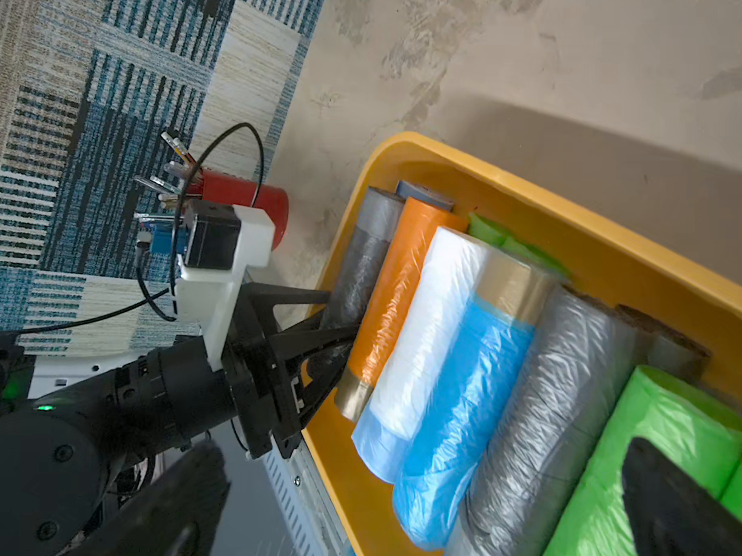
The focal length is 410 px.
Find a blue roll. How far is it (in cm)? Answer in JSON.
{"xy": [497, 326], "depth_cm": 21.5}
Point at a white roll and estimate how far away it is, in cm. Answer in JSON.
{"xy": [457, 255], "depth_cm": 24.6}
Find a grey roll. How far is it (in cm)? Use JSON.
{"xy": [582, 359], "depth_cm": 17.9}
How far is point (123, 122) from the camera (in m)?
0.616
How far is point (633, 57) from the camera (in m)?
0.271
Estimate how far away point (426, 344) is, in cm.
24.9
